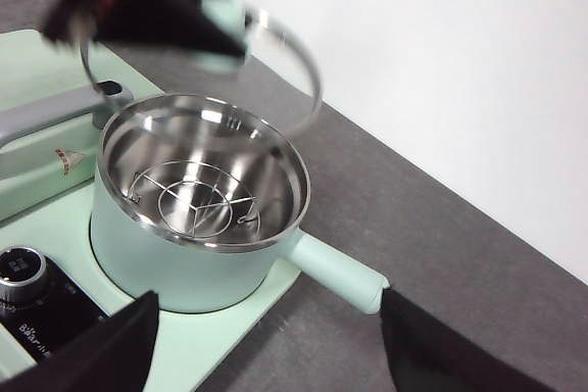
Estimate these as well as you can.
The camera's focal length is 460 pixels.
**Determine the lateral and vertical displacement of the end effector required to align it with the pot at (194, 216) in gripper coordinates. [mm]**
It's 62 mm to the left and 82 mm down in the gripper's frame.

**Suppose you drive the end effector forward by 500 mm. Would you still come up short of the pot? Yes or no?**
No.

